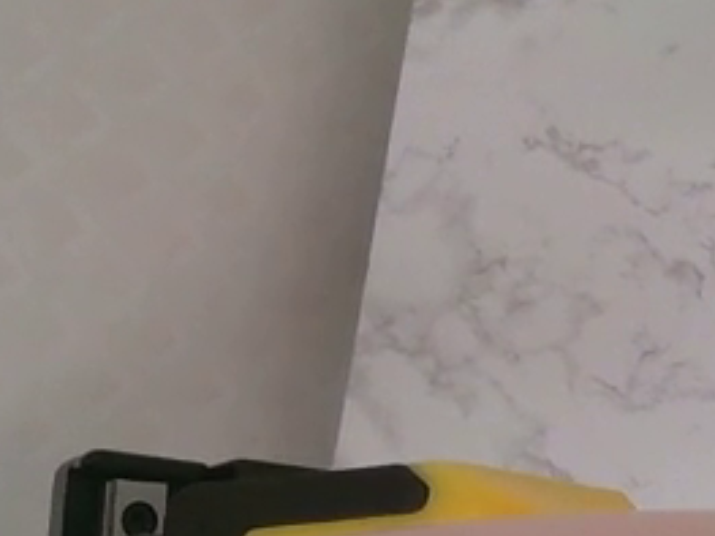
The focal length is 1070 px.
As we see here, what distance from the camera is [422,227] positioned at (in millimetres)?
672

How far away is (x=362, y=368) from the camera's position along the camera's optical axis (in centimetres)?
71.5

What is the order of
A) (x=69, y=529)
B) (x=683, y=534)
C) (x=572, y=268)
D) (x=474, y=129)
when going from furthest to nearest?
(x=474, y=129), (x=572, y=268), (x=69, y=529), (x=683, y=534)

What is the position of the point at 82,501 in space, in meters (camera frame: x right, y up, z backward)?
(-0.042, -0.037, -0.168)

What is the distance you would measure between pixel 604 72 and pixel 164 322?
0.337 m

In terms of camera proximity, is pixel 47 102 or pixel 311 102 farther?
pixel 311 102

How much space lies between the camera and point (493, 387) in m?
0.594

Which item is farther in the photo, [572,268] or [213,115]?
[213,115]

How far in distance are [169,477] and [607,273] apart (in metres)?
0.387

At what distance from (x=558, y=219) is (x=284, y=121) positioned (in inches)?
9.86

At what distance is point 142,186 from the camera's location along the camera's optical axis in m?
0.699

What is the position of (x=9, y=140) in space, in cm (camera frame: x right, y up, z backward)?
(-20.5, 7.5, -65.5)

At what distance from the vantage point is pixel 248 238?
74.1 centimetres

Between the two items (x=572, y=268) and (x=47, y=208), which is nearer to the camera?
(x=572, y=268)

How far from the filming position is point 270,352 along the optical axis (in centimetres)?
76.0

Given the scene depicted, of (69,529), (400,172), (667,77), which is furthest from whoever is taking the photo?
(400,172)

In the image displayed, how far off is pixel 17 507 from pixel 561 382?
35.9 cm

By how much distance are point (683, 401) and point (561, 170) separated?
0.151 metres

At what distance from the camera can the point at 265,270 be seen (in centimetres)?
75.0

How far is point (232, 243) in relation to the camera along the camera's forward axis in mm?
736

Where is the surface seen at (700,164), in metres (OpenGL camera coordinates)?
(0.159, 0.048, -0.483)

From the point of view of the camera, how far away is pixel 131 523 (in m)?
0.167

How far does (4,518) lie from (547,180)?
0.397m
